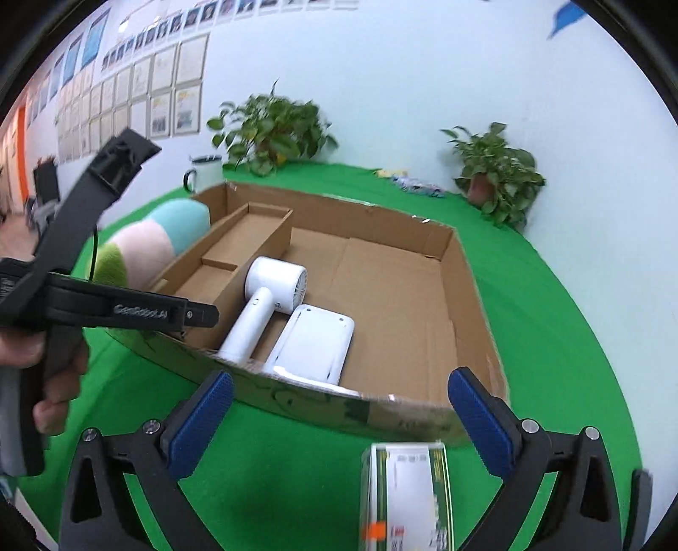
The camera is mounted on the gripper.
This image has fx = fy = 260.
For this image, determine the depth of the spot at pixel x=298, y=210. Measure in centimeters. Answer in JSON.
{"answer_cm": 45.4}
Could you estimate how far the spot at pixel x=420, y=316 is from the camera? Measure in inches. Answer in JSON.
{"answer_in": 13.4}
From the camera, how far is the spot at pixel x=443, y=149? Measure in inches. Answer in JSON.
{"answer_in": 39.9}
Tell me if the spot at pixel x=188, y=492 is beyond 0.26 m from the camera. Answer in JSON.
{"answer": false}
